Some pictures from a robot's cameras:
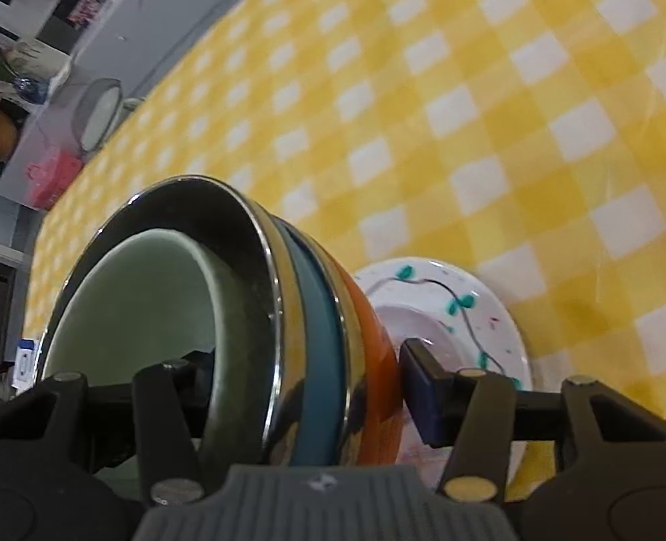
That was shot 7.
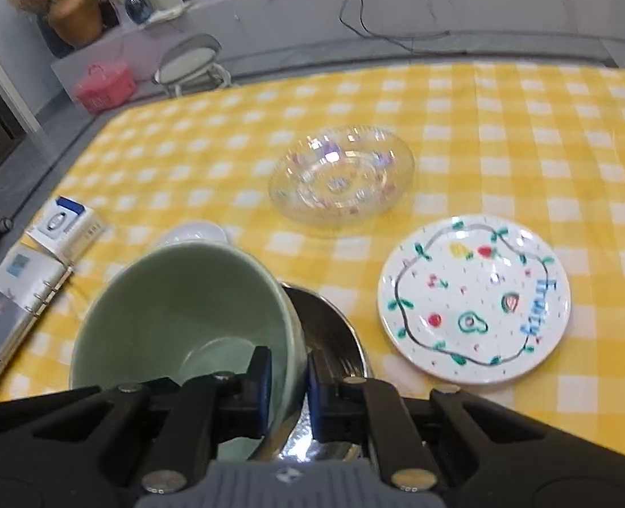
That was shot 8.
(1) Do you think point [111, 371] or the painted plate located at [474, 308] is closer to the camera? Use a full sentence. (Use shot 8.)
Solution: Of point [111, 371] and the painted plate located at [474, 308], the shallower in depth is point [111, 371].
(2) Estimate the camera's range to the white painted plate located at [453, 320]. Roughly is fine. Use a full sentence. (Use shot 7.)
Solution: The camera is separated from the white painted plate located at [453, 320] by 0.22 m.
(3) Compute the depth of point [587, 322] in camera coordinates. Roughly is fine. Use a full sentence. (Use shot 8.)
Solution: The camera is separated from point [587, 322] by 0.26 m.
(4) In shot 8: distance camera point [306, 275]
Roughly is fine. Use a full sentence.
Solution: Point [306, 275] is at a depth of 0.36 m.
